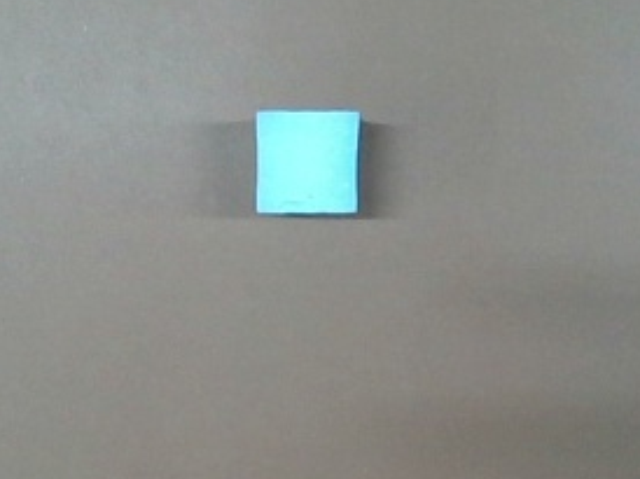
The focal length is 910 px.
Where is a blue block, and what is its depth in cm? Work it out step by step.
Location: (304, 148)
Opposite edges: (308, 113), (308, 213)
Span in the image = 213 - 113 = 100 px
True span ~ 5.8 cm
Distance from the camera = focal length * true span / span in the image = 910 * 5.8 / 100 = 52.8 cm
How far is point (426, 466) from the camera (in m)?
0.623
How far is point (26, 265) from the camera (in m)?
0.606
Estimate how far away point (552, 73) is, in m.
0.577
